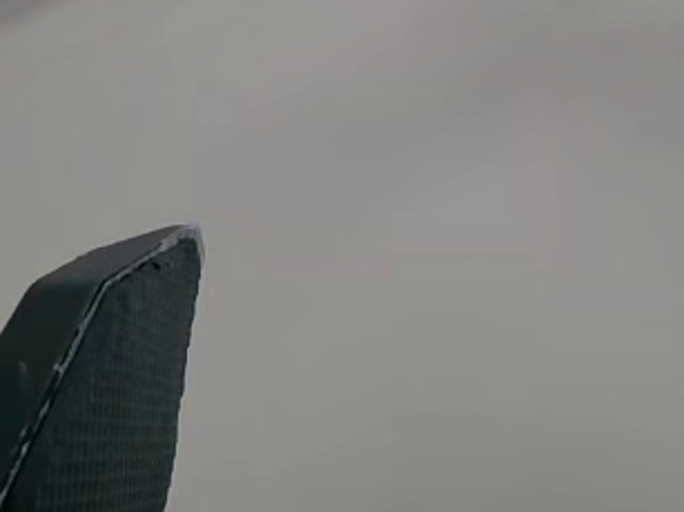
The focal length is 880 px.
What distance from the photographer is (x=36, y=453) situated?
0.06 meters

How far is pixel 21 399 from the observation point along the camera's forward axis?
0.216 feet

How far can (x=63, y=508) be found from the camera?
6.7 centimetres

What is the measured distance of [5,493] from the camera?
0.197ft
